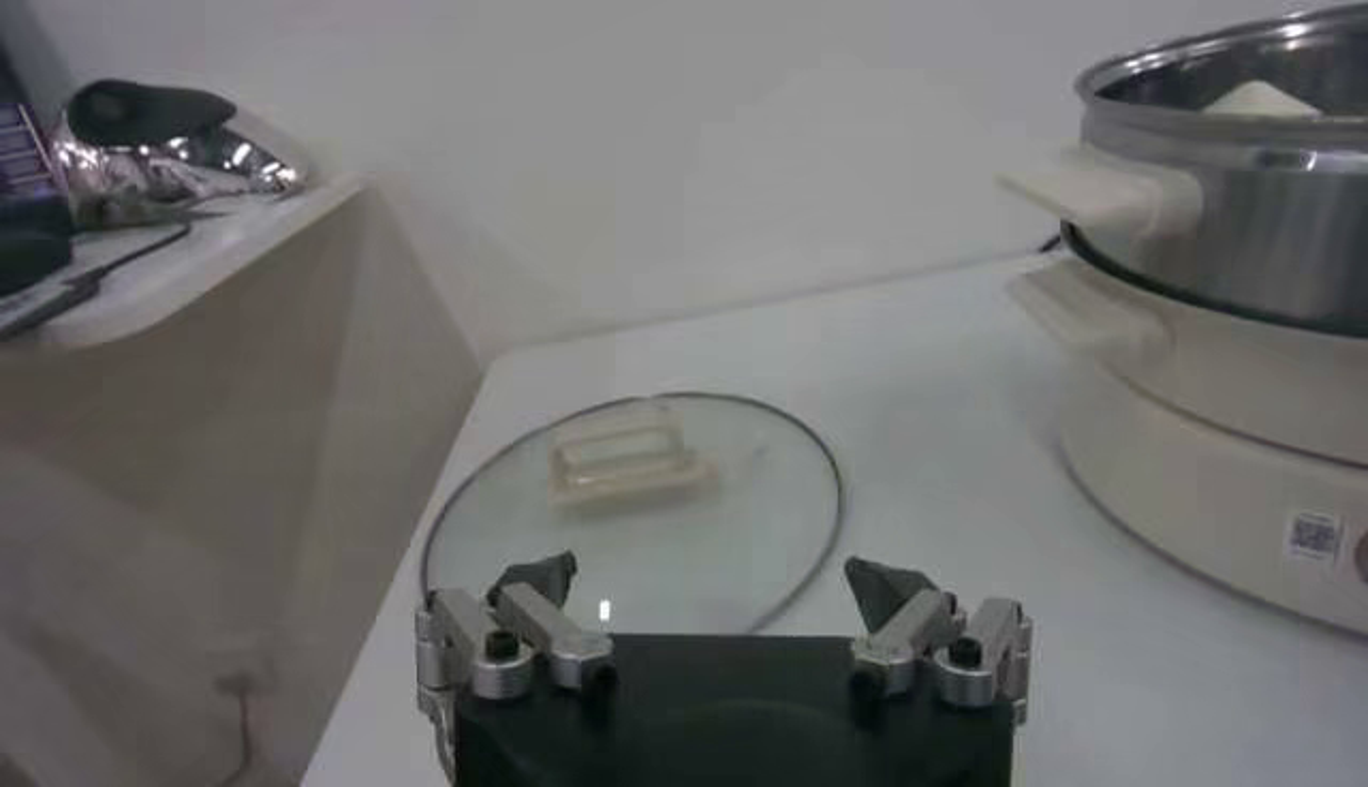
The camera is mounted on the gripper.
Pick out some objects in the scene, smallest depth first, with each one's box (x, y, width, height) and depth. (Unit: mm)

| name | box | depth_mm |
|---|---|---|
| stainless steel steamer pot | [1002, 4, 366, 332] | 255 |
| white electric cooker | [1011, 254, 357, 377] | 298 |
| glass pot lid | [421, 394, 423, 239] | 463 |

